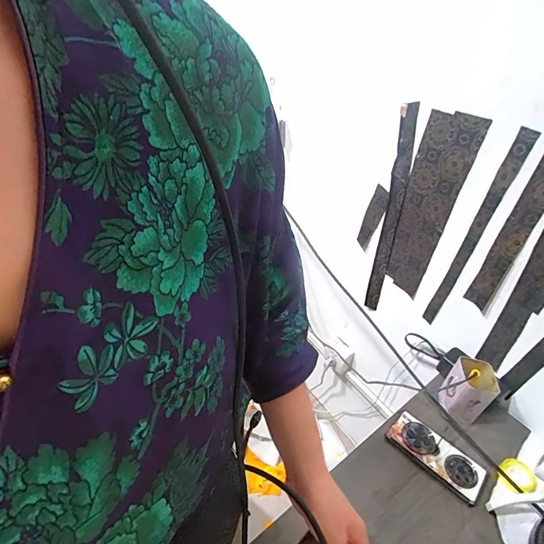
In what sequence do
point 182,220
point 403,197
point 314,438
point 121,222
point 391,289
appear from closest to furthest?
point 121,222 → point 182,220 → point 314,438 → point 403,197 → point 391,289

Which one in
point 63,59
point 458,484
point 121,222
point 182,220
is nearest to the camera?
point 63,59

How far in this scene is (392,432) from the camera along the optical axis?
25.74 inches

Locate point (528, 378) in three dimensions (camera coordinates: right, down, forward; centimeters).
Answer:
(50.0, 20.7, 67.5)

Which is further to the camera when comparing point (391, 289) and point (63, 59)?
point (391, 289)

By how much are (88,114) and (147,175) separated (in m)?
0.036

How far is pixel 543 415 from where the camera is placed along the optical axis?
67.1cm

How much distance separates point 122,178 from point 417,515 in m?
0.663

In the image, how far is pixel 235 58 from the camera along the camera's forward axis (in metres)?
0.204

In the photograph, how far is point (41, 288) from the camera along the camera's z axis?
0.500 feet

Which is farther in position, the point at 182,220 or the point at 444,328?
the point at 444,328

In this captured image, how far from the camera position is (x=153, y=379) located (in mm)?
202

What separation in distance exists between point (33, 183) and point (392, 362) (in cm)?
98.0

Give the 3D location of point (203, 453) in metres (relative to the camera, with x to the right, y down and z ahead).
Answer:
(-0.050, 0.133, 0.253)

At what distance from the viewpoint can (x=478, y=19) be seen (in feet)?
0.701

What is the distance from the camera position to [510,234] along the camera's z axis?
62.6 centimetres

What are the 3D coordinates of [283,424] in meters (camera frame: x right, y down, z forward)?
(0.014, 0.180, 0.408)

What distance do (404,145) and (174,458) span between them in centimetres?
74.1

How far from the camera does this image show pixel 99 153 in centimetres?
16.0

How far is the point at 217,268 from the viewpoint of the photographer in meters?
0.229

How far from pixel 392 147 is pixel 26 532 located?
2.696 feet

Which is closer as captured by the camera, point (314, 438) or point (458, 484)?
point (314, 438)

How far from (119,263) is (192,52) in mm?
120
